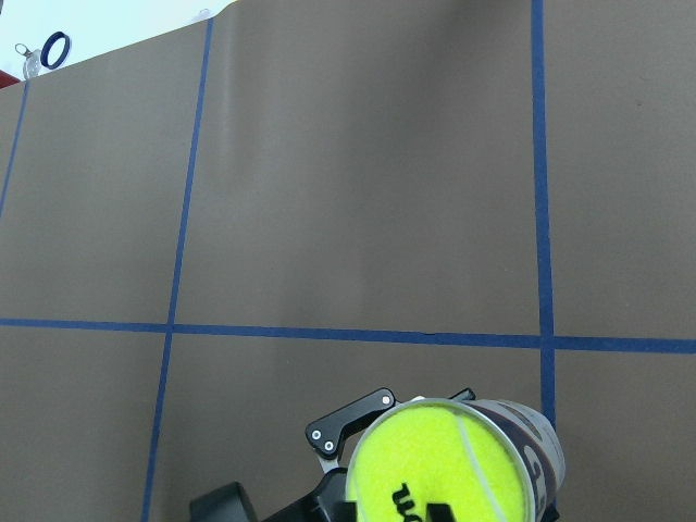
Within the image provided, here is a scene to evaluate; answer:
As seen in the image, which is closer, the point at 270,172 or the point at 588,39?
the point at 588,39

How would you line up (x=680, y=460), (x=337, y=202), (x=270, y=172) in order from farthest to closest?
(x=270, y=172)
(x=337, y=202)
(x=680, y=460)

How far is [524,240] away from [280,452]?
294 millimetres

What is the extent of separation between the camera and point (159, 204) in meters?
0.622

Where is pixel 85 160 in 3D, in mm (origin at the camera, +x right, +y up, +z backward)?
(-374, 141, -713)

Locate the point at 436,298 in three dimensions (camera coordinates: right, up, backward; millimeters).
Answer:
(77, -34, -435)

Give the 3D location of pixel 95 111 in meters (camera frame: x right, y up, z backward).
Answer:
(-0.367, 0.214, -0.726)

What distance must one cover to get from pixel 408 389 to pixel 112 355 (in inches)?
14.93

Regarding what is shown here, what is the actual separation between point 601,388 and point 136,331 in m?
0.493

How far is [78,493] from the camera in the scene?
0.583 metres

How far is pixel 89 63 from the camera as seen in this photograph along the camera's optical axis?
76.0 cm

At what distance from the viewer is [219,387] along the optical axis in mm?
522

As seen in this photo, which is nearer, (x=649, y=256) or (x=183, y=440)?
(x=649, y=256)

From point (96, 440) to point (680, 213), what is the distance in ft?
2.072

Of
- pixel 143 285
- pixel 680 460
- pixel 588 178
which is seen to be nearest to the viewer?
pixel 680 460

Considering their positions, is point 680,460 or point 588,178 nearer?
point 680,460

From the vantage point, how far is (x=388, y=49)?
511 millimetres

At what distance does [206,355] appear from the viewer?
1.771ft

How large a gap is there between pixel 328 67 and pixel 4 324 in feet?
1.935

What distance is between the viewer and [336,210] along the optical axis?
1.642 feet

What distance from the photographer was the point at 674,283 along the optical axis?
0.357 meters

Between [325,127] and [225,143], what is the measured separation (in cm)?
13.6

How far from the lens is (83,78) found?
2.491 ft
